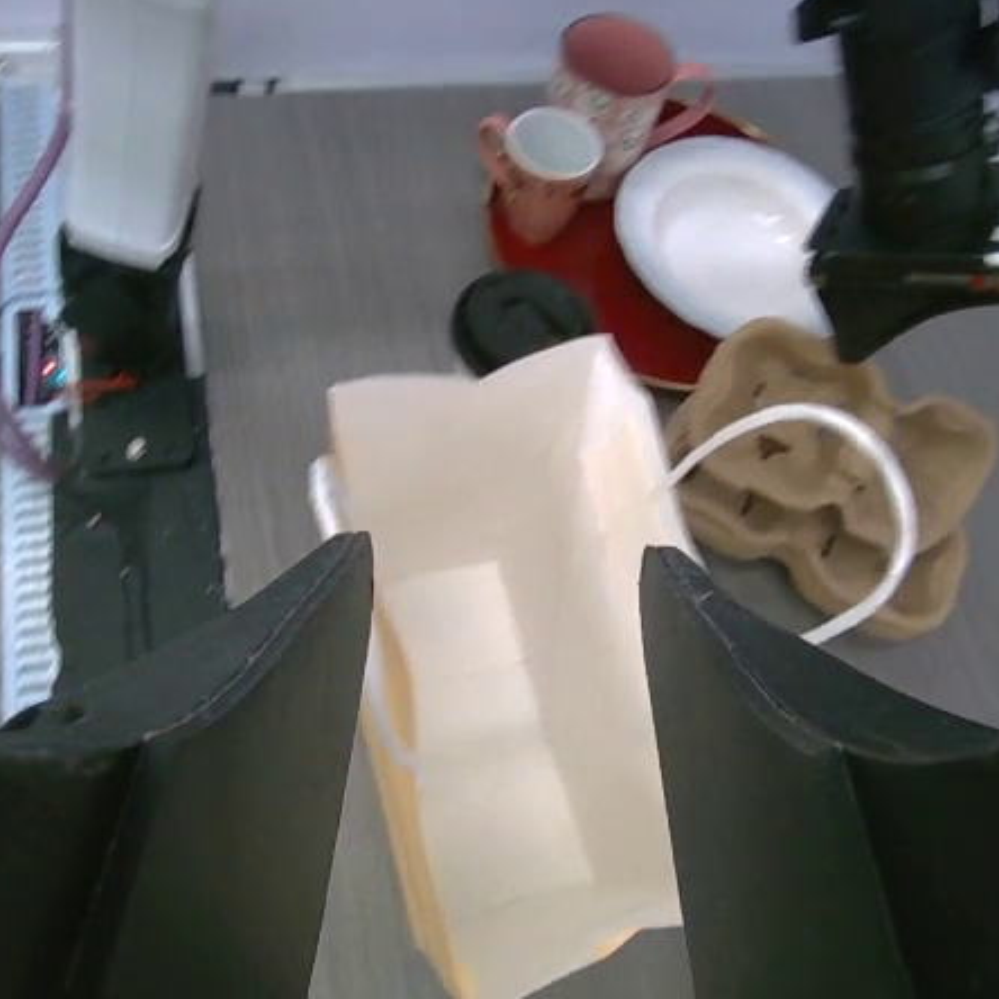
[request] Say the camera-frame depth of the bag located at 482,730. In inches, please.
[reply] 21.4
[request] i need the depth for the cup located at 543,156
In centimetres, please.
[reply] 65.4
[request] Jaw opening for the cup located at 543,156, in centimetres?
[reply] 8.1
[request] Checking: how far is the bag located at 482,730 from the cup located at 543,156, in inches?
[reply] 16.1
